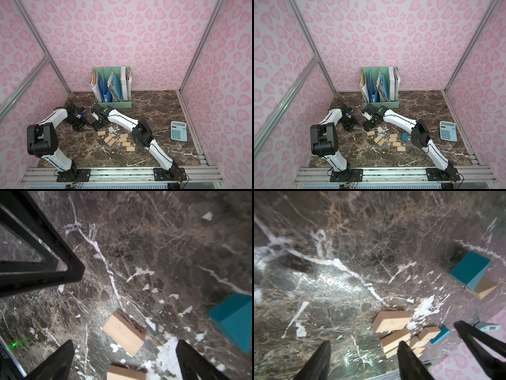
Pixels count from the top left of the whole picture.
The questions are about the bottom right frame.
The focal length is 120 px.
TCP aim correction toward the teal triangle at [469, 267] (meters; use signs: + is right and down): (0.15, -0.02)
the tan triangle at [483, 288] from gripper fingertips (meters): 0.26
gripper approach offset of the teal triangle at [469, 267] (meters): 0.10
